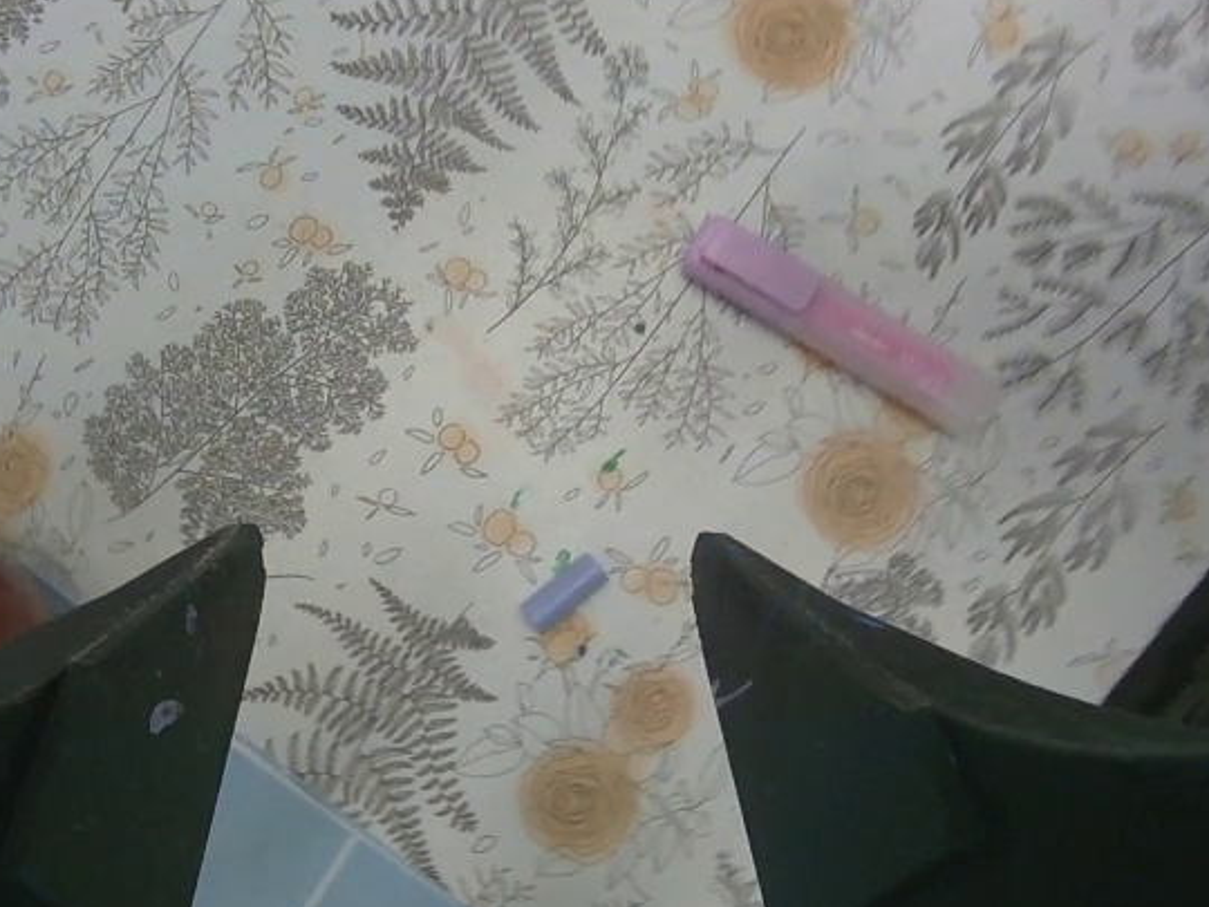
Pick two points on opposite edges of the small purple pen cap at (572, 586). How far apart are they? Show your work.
Actual size ~ 3.2 cm
Opposite edges: (528, 623), (599, 564)
Size in the image = sqrt((599 - 528)**2 + (623 - 564)**2) = 92 px
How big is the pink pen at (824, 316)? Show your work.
Actual size ~ 11.9 cm
Opposite edges: (692, 238), (991, 415)
Size in the image = sqrt((991 - 692)**2 + (415 - 238)**2) = 347 px
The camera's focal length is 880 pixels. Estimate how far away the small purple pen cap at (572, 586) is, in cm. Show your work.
Depth = focal length * actual size / size in the image = 880 * 3.2 / 92 = 30.6 cm
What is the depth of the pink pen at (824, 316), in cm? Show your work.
Depth = focal length * actual size / size in the image = 880 * 11.9 / 347 = 30.2 cm
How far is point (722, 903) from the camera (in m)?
0.299
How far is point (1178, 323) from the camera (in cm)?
30.9
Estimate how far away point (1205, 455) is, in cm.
30.5
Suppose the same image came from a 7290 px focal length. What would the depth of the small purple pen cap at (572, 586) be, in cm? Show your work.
Depth = focal length * actual size / size in the image = 7290 * 3.2 / 92 = 253.6 cm
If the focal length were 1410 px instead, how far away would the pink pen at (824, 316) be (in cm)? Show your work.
Depth = focal length * actual size / size in the image = 1410 * 11.9 / 347 = 48.4 cm
